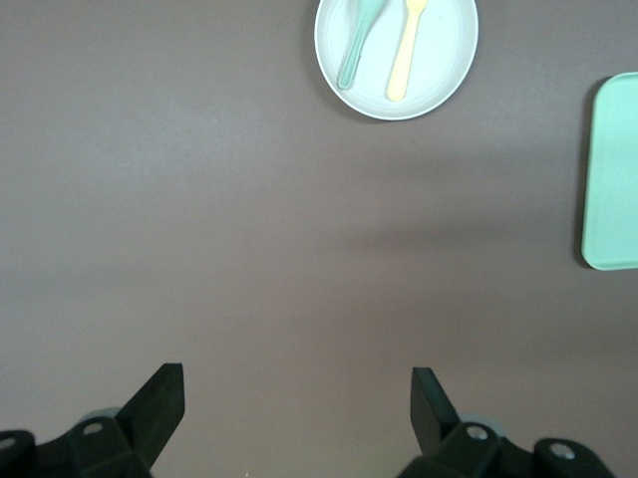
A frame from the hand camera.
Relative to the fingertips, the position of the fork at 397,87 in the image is higher.
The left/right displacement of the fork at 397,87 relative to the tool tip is 4.2in right.
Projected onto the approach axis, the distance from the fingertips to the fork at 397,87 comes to 14.0in.
